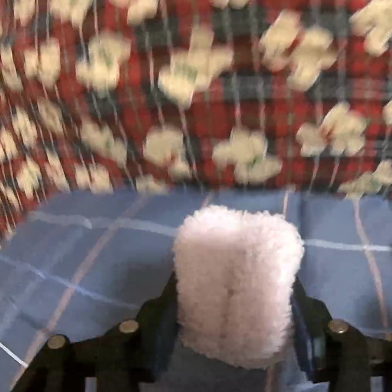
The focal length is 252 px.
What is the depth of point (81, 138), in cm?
29.7
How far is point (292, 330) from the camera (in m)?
0.094
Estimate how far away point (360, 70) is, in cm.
19.7
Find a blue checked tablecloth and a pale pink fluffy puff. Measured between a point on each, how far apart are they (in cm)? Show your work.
Blue checked tablecloth: pixel (55, 262), depth ≈ 21.9 cm
Pale pink fluffy puff: pixel (237, 287), depth ≈ 10.1 cm
Gap across the image ≈ 19.4 cm
Depth gap = 21.9 − 10.1 = 11.8 cm
Total distance = √(gap across the image² + depth gap²) = √(19.4² + 11.8²) = 22.7 cm
